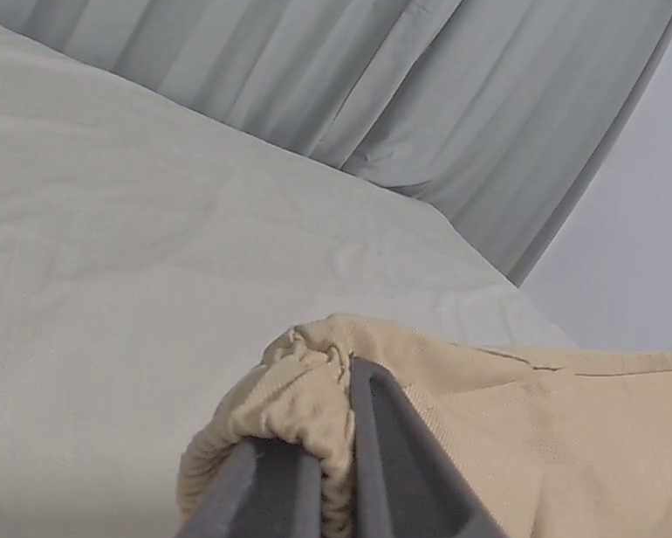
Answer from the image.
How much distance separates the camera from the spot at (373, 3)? 112 cm.
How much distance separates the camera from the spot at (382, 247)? 101 cm.
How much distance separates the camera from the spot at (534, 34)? 136 cm.
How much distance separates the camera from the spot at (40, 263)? 40 cm.
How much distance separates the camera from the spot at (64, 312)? 38 cm.
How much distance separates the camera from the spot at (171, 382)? 40 cm.
